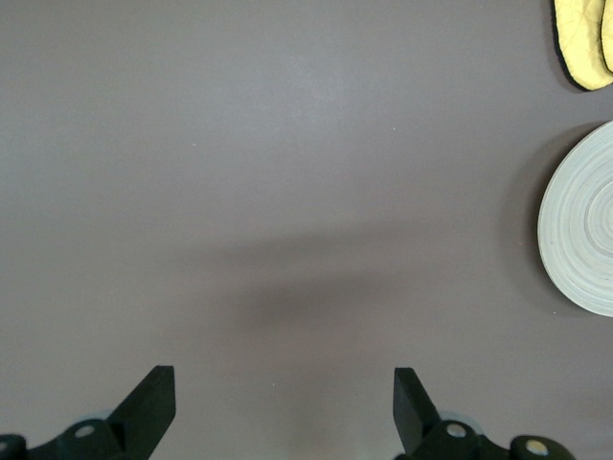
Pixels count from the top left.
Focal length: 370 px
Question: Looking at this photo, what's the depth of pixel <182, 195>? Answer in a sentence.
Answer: It's 52.8 cm away.

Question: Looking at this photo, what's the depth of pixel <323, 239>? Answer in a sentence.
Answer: It's 54.4 cm away.

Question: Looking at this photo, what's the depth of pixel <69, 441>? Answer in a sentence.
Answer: It's 9.9 cm away.

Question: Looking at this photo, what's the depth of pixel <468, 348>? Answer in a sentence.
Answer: It's 58.6 cm away.

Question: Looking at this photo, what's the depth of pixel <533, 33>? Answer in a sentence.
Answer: It's 49.5 cm away.

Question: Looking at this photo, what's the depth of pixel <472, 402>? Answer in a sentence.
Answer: It's 60.6 cm away.

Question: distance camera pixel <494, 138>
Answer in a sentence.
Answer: The depth is 52.3 cm.

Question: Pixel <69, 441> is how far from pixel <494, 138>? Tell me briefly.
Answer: Roughly 56.8 cm in a straight line.

